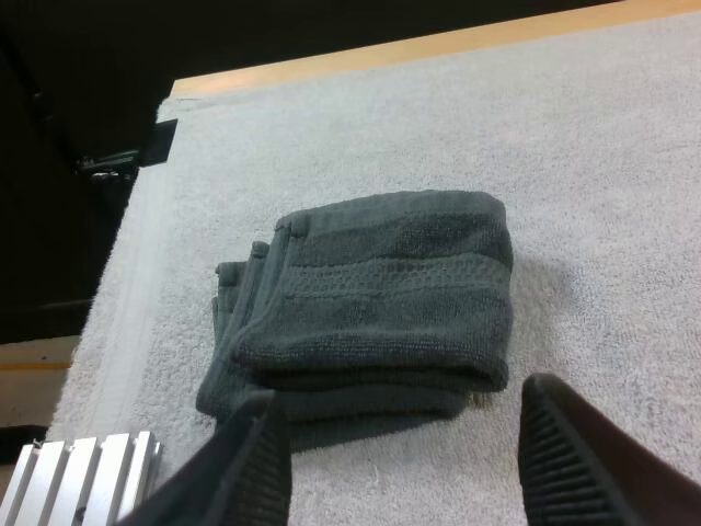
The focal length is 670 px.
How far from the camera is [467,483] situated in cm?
31.7

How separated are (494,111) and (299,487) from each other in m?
0.385

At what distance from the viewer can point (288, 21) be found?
0.852 metres

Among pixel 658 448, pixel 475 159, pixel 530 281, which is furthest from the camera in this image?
pixel 475 159

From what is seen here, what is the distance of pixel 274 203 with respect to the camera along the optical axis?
0.537 m

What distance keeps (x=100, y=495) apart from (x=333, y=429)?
118mm

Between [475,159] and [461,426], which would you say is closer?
[461,426]

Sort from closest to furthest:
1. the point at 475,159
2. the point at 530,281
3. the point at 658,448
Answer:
the point at 658,448 → the point at 530,281 → the point at 475,159

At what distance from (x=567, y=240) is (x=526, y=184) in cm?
7.3

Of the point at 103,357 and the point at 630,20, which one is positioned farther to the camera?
the point at 630,20

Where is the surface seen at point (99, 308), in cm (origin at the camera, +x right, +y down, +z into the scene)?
(-18.6, 2.4, 47.1)

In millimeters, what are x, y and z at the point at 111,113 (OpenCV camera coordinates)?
(-369, -235, 980)

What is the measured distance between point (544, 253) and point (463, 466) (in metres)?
0.166

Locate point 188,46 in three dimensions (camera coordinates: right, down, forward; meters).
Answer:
(-0.233, -0.303, 0.891)

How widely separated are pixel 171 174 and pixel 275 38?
34.8 cm

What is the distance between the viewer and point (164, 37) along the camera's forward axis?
0.885 m

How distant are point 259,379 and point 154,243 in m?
0.233

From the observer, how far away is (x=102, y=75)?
93.9 centimetres

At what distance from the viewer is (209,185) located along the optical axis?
1.888 ft

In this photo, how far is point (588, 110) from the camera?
0.558 metres

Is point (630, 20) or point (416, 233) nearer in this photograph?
point (416, 233)

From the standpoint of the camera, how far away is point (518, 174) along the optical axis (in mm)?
507

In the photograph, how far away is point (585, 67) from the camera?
61.6 centimetres
